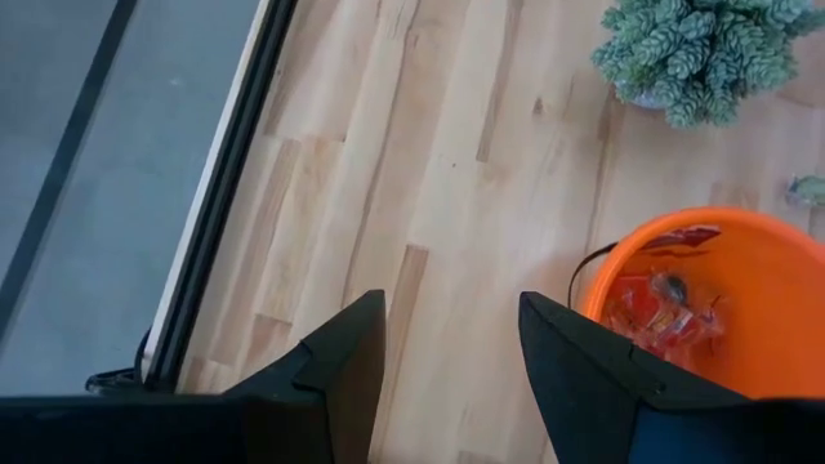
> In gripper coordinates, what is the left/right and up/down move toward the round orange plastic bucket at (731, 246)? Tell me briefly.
Move 207 millimeters right and 49 millimeters down.
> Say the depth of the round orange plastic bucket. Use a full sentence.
Along the camera's viewing axis, the round orange plastic bucket is 285 millimeters out.
